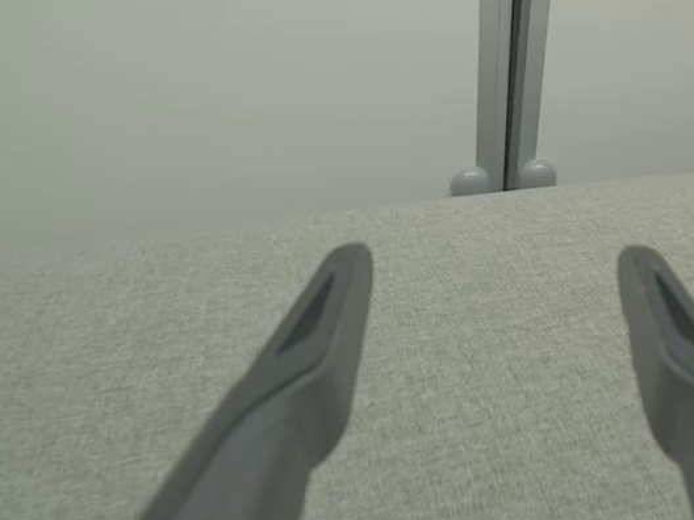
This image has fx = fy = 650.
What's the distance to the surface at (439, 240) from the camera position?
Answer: 28.7 cm.
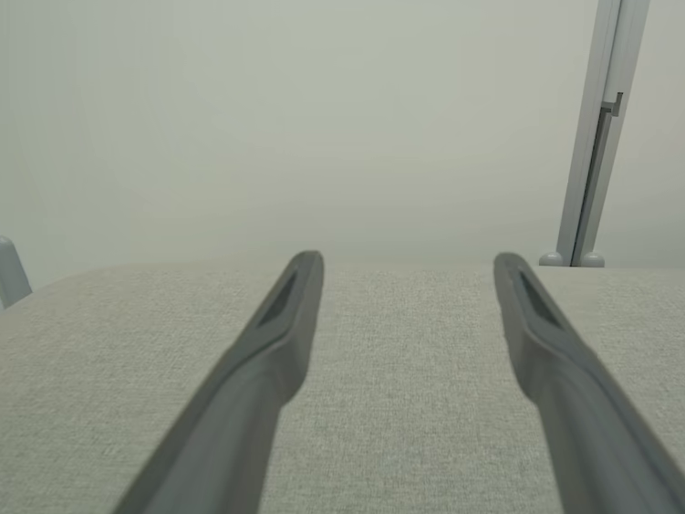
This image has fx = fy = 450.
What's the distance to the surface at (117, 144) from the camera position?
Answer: 77.3 cm.
